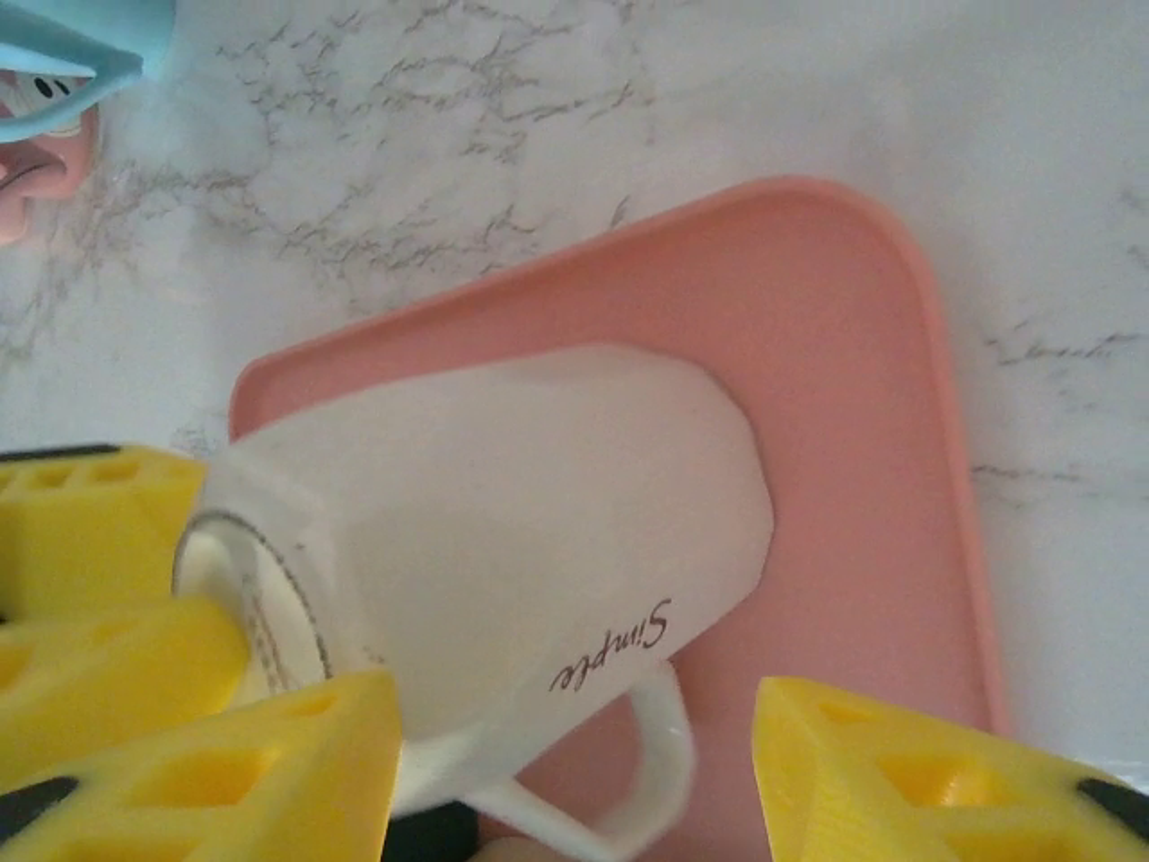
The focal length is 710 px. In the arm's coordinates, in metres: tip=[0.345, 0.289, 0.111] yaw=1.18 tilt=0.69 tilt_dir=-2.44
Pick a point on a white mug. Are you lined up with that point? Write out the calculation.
White mug: pixel (512, 534)
Going straight down, the gripper lands at: (813, 547)
Offset right in the picture: about -0.018 m
Offset up in the picture: about 0.018 m
Picture right, in the arm's axes = (cos(yaw), sin(yaw)) = (cos(1.18), sin(1.18)) = (0.381, 0.925)
Picture up, in the arm's axes = (-sin(yaw), cos(yaw)) = (-0.925, 0.381)
Move = offset right * picture right + offset up * picture up = -0.018 * (0.381, 0.925) + 0.018 * (-0.925, 0.381) = (-0.024, -0.010) m
Goal = tip + move = (0.345, 0.289) + (-0.024, -0.010) = (0.321, 0.279) m
Length of the move = sqrt((-0.024)^2 + (-0.010)^2) = 0.026 m
Lined up (within 0.02 m)? 0.026 >= 0.02, so no
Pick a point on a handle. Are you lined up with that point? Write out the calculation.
Handle: pixel (649, 812)
Going straight down, the gripper lands at: (813, 547)
Offset right in the picture: about -0.040 m
Offset up in the picture: about -0.084 m
Picture right, in the arm's axes = (cos(yaw), sin(yaw)) = (cos(1.18), sin(1.18)) = (0.381, 0.925)
Picture up, in the arm's axes = (-sin(yaw), cos(yaw)) = (-0.925, 0.381)
Move = offset right * picture right + offset up * picture up = -0.040 * (0.381, 0.925) + (-0.084) * (-0.925, 0.381) = (0.062, -0.069) m
Goal = tip + move = (0.345, 0.289) + (0.062, -0.069) = (0.407, 0.220) m
Length of the move = sqrt(0.062^2 + (-0.069)^2) = 0.093 m
Lined up (within 0.02 m)? 0.093 >= 0.02, so no
